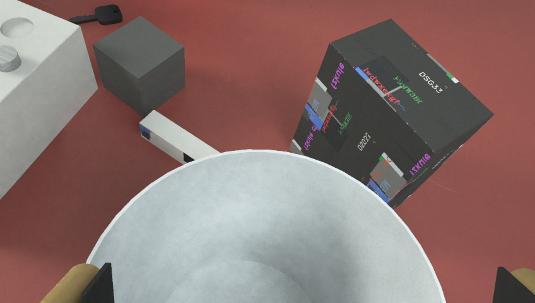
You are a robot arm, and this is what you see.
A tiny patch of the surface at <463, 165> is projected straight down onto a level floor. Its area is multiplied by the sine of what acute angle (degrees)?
90
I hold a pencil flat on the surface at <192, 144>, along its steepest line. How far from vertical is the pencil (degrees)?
90
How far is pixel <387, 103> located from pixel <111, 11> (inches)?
10.3
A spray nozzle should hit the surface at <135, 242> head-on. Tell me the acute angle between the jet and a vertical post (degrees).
85
